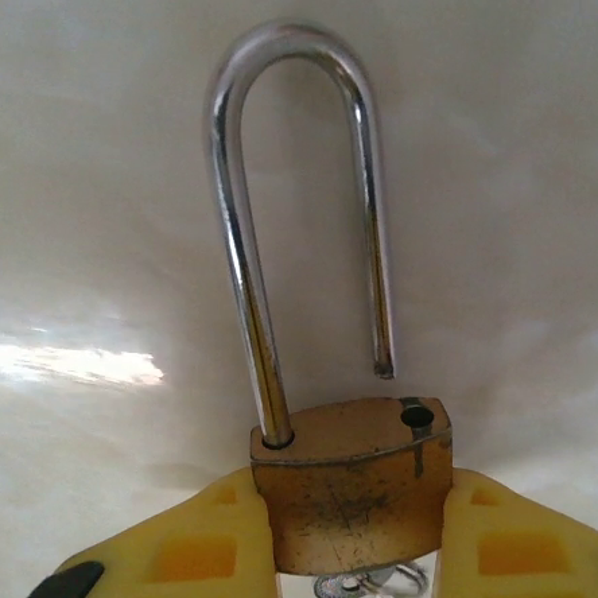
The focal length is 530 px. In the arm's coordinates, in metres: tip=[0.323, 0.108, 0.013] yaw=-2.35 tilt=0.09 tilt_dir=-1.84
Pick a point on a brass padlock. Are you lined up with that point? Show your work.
Brass padlock: at (353, 493)
Where the gripper would land: (337, 479)
Offset right in the image ≈ 0.001 m
Offset up in the image ≈ 0.013 m (measured in the arm's xy plane; from this camera angle, the point appears below the landing spot)
Image right, in the arm's axes = (cos(yaw), sin(yaw)) = (cos(-2.35), sin(-2.35)) = (-0.703, -0.711)
Image up, in the arm's axes = (-sin(yaw), cos(yaw)) = (0.711, -0.703)
Move = offset right * image right + offset up * image up = 0.001 * (-0.703, -0.711) + 0.013 * (0.711, -0.703) = (0.009, -0.010) m
Goal = tip + move = (0.323, 0.108) + (0.009, -0.010) = (0.332, 0.098) m
Length of the move = sqrt(0.009^2 + (-0.010)^2) = 0.013 m
Lined up (within 0.02 m)? 0.013 < 0.02, so yes
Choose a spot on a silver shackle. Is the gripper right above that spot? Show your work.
Silver shackle: at (275, 42)
Where the gripper would land: (337, 479)
Offset right in the image ≈ -0.008 m
Offset up in the image ≈ 0.074 m
Image right, in the arm's axes = (cos(yaw), sin(yaw)) = (cos(-2.35), sin(-2.35)) = (-0.703, -0.711)
Image up, in the arm's axes = (-sin(yaw), cos(yaw)) = (0.711, -0.703)
Move = offset right * image right + offset up * image up = -0.008 * (-0.703, -0.711) + 0.074 * (0.711, -0.703) = (0.058, -0.046) m
Goal = tip + move = (0.323, 0.108) + (0.058, -0.046) = (0.381, 0.062) m
Length of the move = sqrt(0.058^2 + (-0.046)^2) = 0.074 m
Lined up (within 0.02 m)? 0.074 >= 0.02, so no
